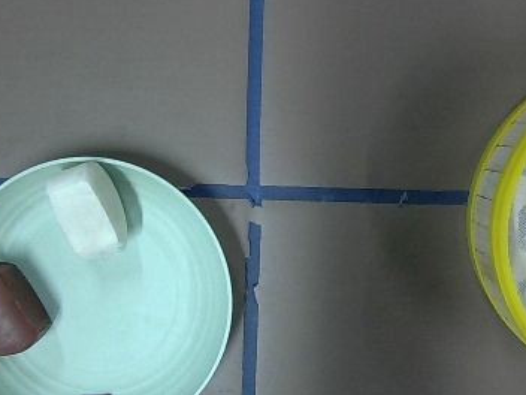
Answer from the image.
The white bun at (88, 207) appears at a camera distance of 18.4 in.
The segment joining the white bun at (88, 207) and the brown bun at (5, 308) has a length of 3.5 in.
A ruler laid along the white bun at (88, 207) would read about 2.5 in.
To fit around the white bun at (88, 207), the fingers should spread 1.8 in.
